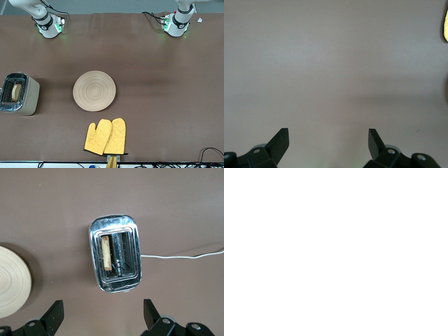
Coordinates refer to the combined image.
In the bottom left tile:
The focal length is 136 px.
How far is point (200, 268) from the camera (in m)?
0.674
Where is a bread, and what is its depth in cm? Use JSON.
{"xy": [106, 257], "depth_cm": 42.6}
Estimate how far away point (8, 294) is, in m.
0.545
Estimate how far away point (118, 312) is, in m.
0.650
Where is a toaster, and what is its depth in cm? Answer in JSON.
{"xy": [115, 253], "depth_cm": 42.5}
